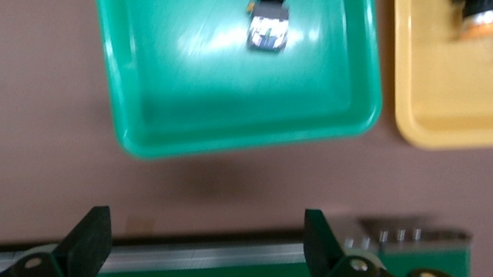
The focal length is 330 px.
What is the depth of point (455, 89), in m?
0.328
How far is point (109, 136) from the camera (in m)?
0.335
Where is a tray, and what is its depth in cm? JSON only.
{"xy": [145, 123], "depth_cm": 33.2}
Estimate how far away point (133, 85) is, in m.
0.325
